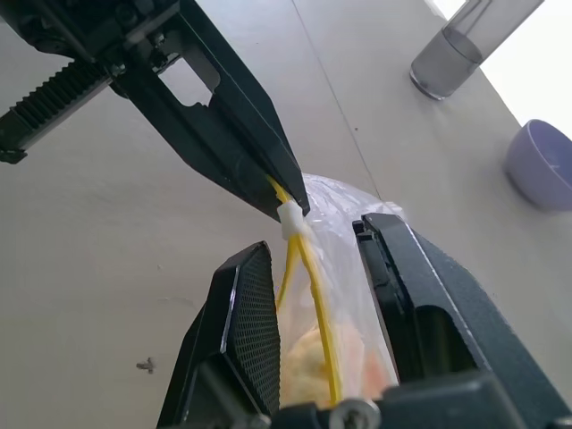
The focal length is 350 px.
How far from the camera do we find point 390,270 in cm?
6.7

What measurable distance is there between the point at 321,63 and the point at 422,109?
161mm

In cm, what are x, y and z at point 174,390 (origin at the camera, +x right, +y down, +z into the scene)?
(-1.8, 3.1, 6.1)

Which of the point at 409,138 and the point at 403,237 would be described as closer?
the point at 403,237

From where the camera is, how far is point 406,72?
1.624 feet

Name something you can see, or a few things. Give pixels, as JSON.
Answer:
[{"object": "crinkly clear plastic bag", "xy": [335, 259]}]

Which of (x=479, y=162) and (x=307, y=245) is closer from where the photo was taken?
(x=307, y=245)

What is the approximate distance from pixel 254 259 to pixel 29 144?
0.08 metres

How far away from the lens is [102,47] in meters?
0.10

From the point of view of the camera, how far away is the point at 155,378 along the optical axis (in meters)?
0.17

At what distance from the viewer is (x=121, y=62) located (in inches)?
4.14

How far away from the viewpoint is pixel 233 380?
6.5 centimetres

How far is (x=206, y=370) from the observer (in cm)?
6.2

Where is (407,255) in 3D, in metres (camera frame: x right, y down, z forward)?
(0.024, 0.008, 0.068)

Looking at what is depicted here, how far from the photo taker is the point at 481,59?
17.15 inches

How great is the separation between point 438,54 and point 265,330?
0.48 metres

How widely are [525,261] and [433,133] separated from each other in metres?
0.18

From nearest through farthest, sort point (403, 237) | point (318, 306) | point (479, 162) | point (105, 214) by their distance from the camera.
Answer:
point (403, 237), point (318, 306), point (105, 214), point (479, 162)
